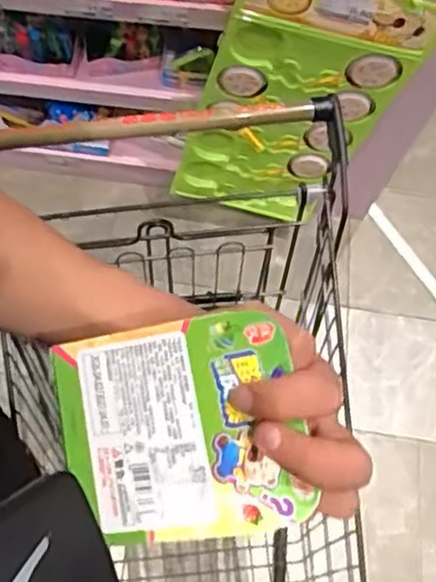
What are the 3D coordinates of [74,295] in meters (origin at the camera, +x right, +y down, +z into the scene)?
(-0.089, 0.002, 0.400)

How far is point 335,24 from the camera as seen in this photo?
3.282 feet

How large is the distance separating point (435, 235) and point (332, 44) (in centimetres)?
78.4

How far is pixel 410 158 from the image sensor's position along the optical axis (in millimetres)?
1725

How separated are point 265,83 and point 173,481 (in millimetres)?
939

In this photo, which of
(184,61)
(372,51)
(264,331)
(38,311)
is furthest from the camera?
(184,61)

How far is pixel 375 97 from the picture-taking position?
1.154 meters

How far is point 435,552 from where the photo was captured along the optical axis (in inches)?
57.59

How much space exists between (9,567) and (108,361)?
110 millimetres

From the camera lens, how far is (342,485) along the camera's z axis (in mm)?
308

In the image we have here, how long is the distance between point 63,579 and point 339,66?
995 mm

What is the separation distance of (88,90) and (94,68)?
4.9 centimetres

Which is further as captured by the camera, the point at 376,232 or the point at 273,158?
the point at 376,232

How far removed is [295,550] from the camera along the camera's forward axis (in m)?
1.035

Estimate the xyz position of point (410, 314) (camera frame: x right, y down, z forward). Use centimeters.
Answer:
(44.3, 4.4, 160.3)

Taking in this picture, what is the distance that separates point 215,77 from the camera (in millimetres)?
1176

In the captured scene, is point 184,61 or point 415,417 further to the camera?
point 415,417

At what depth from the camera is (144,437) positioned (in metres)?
0.330

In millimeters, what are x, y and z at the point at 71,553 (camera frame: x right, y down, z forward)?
(-58, 101, 266)

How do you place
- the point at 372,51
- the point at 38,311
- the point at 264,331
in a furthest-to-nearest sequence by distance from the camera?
the point at 372,51 → the point at 38,311 → the point at 264,331

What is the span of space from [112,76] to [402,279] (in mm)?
836

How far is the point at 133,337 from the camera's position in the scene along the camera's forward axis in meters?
0.334

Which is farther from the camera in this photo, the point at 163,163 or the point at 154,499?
the point at 163,163
